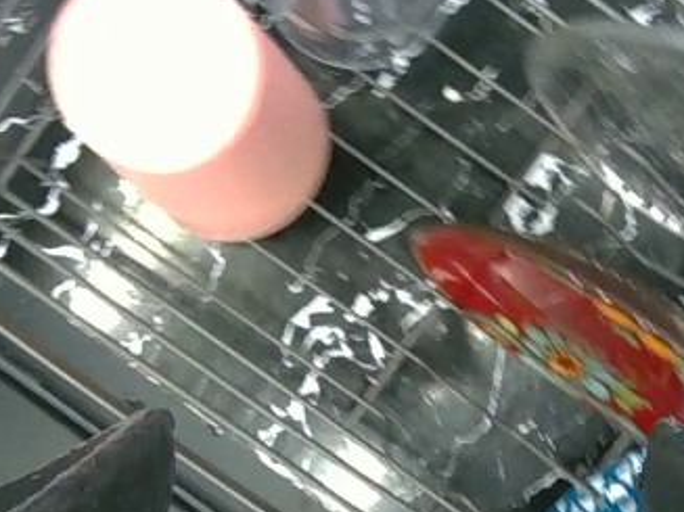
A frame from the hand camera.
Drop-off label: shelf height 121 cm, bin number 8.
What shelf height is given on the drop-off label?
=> The shelf height given is 121 cm.
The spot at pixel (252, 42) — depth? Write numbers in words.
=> twenty-five centimetres
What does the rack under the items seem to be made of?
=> It seems to be made of metal wire.
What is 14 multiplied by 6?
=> 14 multiplied by 6 is 84.
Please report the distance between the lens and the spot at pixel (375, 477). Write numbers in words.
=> thirty-nine centimetres
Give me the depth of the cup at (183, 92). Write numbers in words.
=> twenty-five centimetres
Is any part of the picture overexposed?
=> Yes, bright light washes out part of the scene to nearly pure white.
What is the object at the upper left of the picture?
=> A pink cup, upside down
